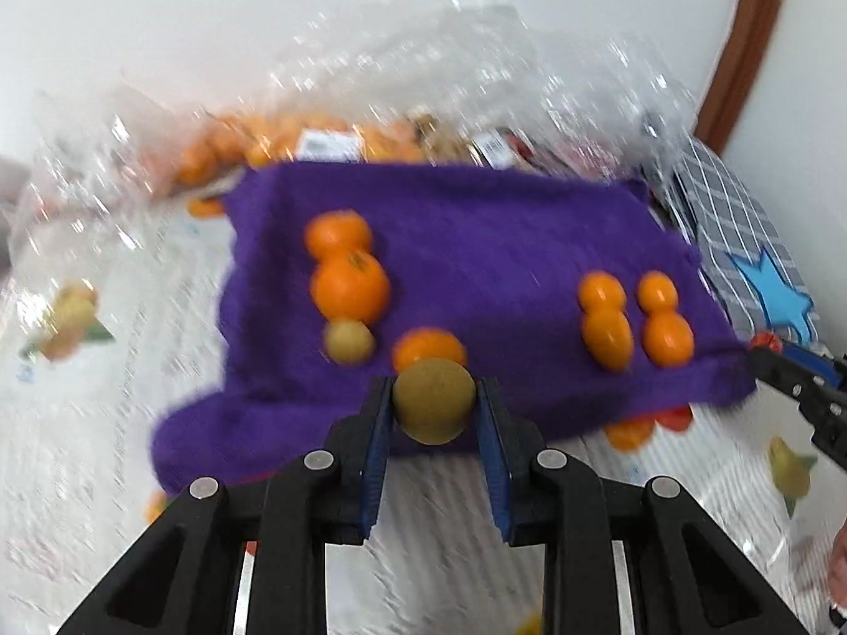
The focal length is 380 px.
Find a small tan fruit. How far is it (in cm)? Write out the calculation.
Location: (349, 342)
Edge pixels: (323, 342), (374, 342)
Apparent size = 374 − 323 = 51 px
Physical size ≈ 2.6 cm
Depth = focal length × physical size / apparent size = 380 × 2.6 / 51 = 19.4 cm
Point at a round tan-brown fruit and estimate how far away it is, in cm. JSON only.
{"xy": [435, 402], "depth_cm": 10.9}
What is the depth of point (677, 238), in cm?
28.8
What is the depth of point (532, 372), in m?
0.216
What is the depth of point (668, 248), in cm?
28.6
